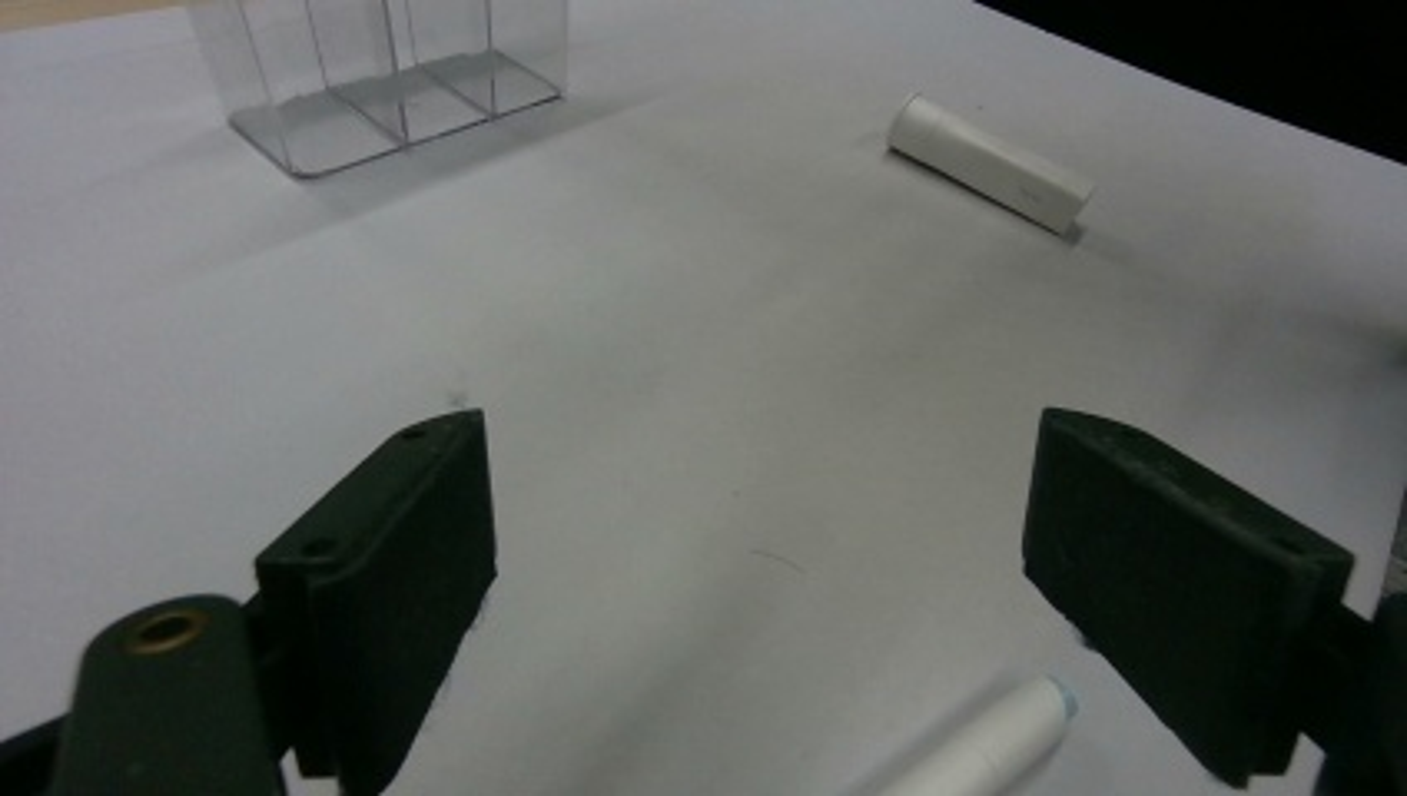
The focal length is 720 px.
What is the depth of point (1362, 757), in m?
0.06
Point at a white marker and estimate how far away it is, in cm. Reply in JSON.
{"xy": [990, 754], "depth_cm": 14.4}
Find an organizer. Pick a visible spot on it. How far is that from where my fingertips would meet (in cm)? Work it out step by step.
Where the fingertips would meet: at (768, 439), depth ~ 11.2 cm
Organizer: at (353, 77), depth ~ 24.6 cm
Ahead = object depth - fingertip depth = 24.6 - 11.2 = 13.4 cm
Right of the fingertips ~ -13.0 cm
Down from the fingertips ~ -11.7 cm
Straight-line distance = sqrt(ahead**2 + right**2 + down**2) = sqrt(13.4**2 + (-13.0)**2 + (-11.7)**2) = 22.0 cm
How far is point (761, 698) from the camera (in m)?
0.16
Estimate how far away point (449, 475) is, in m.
0.08
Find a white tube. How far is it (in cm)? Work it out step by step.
Pixel: (993, 167)
Edge pixels: (895, 117), (1079, 209)
Apparent span = sqrt((1079 - 895)**2 + (209 - 117)**2) = 206 px
Real span ~ 8.8 cm
Depth = focal length * real span / apparent span = 720 * 8.8 / 206 = 30.8 cm
